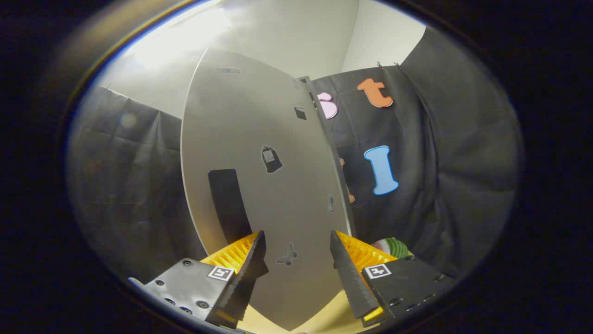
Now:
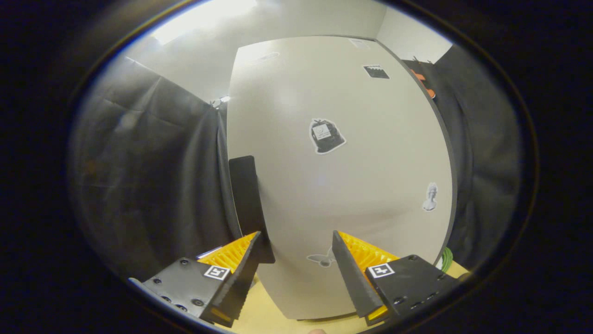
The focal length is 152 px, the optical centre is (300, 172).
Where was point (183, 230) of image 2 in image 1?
[194, 230]
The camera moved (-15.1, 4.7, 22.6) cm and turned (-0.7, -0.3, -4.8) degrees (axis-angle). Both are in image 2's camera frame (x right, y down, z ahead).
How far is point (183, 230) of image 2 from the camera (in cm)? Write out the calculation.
Match in image 1: (194, 230)
Lens distortion: too large to triangulate
Depth ≈ 47.9 cm
